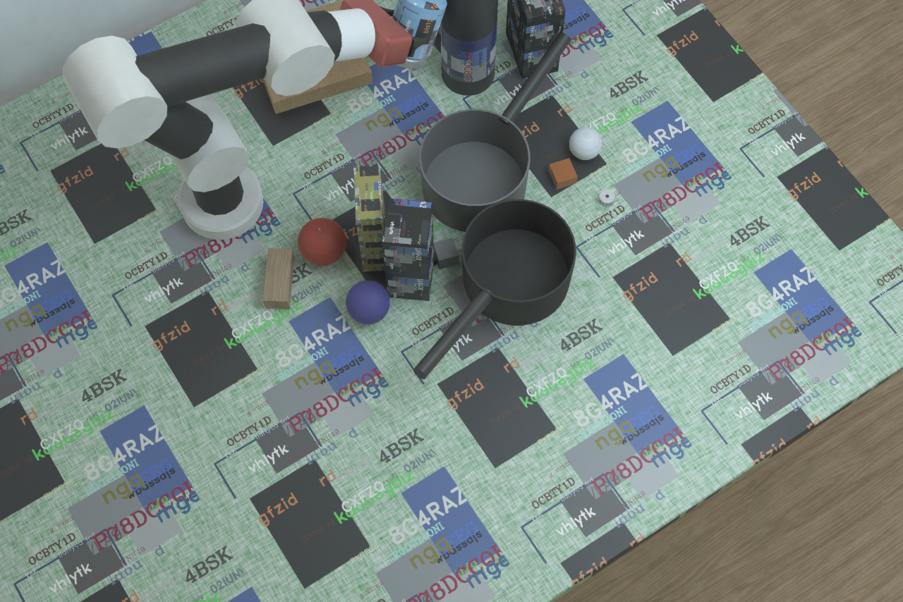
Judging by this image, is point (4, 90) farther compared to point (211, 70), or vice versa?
point (4, 90)

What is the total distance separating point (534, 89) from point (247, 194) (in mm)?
475

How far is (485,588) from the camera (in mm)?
1949

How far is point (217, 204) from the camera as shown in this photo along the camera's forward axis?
2.116 metres

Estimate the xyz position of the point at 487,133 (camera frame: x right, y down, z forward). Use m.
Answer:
(0.057, -0.266, 2.207)

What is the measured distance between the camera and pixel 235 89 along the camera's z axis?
2.280 metres

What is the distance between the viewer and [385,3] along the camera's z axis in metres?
2.348

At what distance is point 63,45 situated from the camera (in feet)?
7.484

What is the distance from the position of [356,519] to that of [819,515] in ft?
4.021

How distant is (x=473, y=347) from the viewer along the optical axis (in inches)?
82.48

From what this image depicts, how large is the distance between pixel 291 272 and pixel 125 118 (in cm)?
43.0

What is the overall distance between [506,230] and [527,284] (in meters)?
0.097

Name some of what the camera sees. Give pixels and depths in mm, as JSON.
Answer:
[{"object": "pot", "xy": [480, 154], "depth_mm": 2225}, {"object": "ball", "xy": [585, 143], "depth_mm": 2181}]

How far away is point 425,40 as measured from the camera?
6.683 ft

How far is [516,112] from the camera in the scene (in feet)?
7.059

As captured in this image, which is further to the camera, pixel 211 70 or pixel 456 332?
pixel 456 332

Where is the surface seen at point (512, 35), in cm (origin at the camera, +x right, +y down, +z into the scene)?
(10.0, -43.5, 227.1)

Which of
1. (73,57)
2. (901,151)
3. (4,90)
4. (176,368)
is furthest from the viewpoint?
(901,151)
